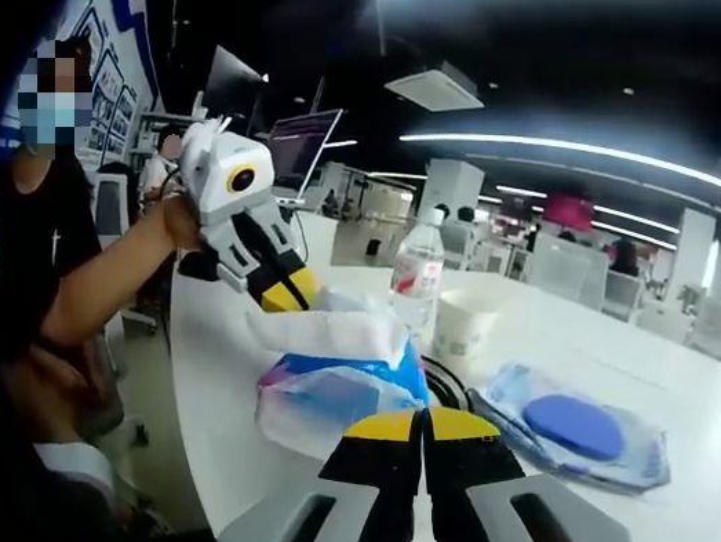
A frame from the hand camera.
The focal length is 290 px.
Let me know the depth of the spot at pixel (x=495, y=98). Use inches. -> Roughly 116.0 in from the viewpoint.
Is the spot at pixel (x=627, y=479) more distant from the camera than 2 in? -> yes
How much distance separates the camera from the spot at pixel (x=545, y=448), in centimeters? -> 17.5 cm.
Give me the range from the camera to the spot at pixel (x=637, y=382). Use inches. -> 11.7 in from the camera.
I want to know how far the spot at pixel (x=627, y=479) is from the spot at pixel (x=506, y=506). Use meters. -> ~0.226 m
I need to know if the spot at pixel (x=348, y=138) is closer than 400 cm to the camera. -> no
